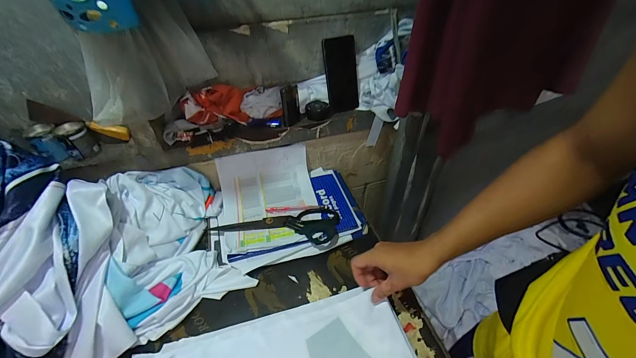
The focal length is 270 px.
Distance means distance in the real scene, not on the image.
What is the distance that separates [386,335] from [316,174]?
42.6cm

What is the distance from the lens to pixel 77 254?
1.407ft

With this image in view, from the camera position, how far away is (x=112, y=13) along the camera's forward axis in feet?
1.058

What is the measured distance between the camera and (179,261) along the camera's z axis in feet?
1.756

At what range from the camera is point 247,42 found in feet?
1.847

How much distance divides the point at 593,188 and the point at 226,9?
644mm

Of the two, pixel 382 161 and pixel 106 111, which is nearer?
pixel 106 111

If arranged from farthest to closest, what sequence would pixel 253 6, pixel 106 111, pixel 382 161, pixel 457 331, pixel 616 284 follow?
1. pixel 457 331
2. pixel 382 161
3. pixel 253 6
4. pixel 106 111
5. pixel 616 284

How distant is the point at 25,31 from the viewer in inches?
17.35

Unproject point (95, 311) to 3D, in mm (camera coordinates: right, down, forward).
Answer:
(-359, 214, 436)

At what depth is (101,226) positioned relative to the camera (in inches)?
18.17

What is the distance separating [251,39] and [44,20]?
33.0 centimetres

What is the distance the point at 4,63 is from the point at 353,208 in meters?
0.709

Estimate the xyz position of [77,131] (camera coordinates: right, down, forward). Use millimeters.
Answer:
(-469, -93, 525)

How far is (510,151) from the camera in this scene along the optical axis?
78.7cm

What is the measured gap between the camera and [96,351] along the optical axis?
0.425 m

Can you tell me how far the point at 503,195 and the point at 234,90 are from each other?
1.756ft

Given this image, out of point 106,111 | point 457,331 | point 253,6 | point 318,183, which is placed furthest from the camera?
point 457,331

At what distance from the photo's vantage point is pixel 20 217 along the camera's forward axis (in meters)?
0.401

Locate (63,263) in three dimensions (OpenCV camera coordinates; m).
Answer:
(-0.396, 0.132, 0.420)

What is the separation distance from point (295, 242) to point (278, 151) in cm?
23.2

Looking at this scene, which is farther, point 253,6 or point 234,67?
point 234,67

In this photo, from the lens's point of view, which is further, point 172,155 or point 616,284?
point 172,155
